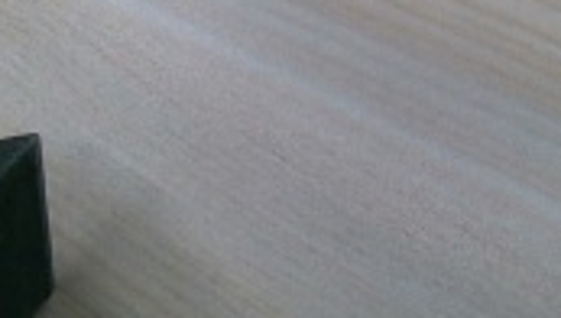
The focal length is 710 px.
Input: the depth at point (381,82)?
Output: 11.2 cm
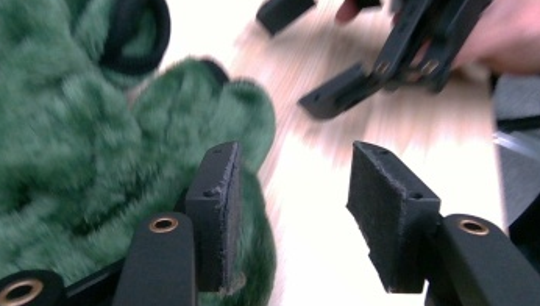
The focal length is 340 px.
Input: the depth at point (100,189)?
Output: 11.5 cm
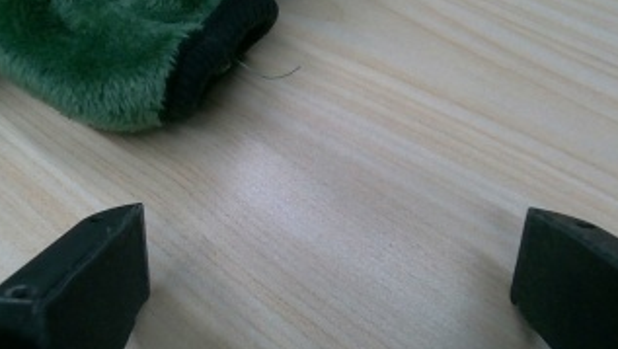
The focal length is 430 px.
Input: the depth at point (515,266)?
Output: 9.6 cm
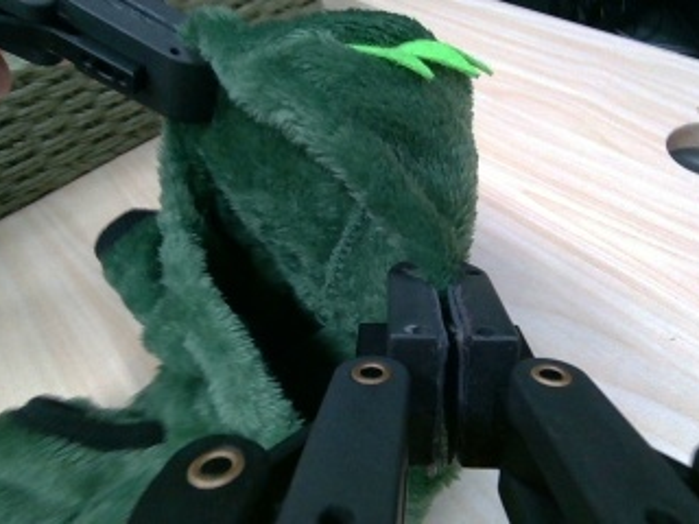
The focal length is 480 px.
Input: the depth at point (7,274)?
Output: 28.7 cm
